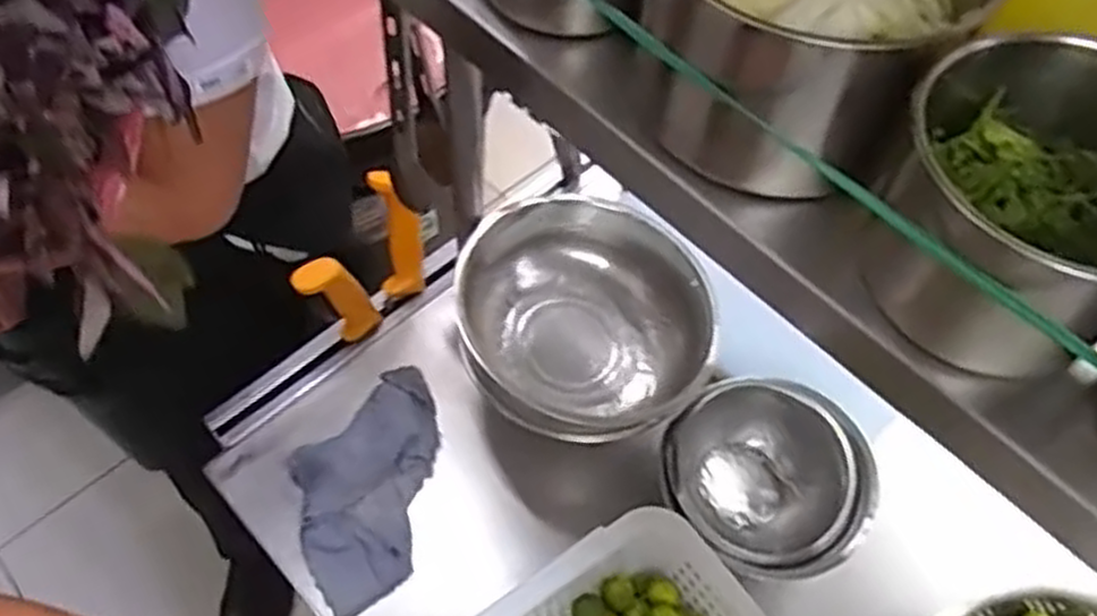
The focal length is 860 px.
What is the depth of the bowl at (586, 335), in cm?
75.4
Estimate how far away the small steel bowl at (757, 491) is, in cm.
71.9
